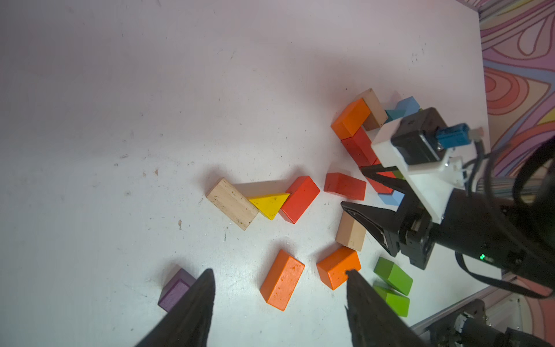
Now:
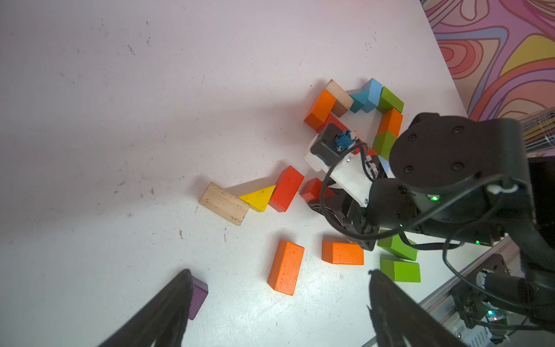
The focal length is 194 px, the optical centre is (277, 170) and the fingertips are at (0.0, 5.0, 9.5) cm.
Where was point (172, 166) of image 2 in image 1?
[182, 148]
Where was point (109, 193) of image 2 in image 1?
[109, 164]
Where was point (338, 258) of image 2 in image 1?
[336, 280]
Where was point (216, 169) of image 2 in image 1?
[229, 160]
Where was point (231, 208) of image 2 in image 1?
[239, 211]
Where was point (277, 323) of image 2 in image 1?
[261, 331]
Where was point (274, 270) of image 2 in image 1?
[270, 280]
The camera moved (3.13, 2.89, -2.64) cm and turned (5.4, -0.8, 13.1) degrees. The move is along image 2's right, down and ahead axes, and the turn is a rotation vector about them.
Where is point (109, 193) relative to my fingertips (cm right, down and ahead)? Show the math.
Same point in image 1: (109, 164)
Lens distortion: small, but non-square pixels can throw off triangulation
Depth ≈ 23.4 cm
Right of the camera ≈ -20.4 cm
Down from the camera ≈ 2.6 cm
From the fingertips = (right, down, depth) - fingertips = (-20.4, 2.6, 23.4) - (0.0, 5.0, 9.5) = (-20.4, -2.4, 13.9) cm
Is that point where the fingertips would close? no
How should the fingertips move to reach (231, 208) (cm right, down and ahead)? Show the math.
Same point in image 1: (239, 211)
Lens distortion: small
Without the rotation = (239, 211) rotated by (-5.4, 0.8, -13.1) degrees = (253, 238)
Parallax in y = 238 - 208 = 30 px
Pixels from centre = 238 - 170 = 68 px
Depth = (focal length * move down - pixels from centre * move ahead) / parallax = (194 * 2.89 - 68 * (-2.64)) / 30 = (560.66 - (-179.52)) / 30 = 740.18 / 30 = 24.7 cm
Right of the camera ≈ -5.9 cm
Down from the camera ≈ 4.5 cm
From the fingertips = (right, down, depth) - fingertips = (-5.9, 4.5, 24.7) - (0.0, 5.0, 9.5) = (-5.9, -0.5, 15.2) cm
Is that point where the fingertips would close? no
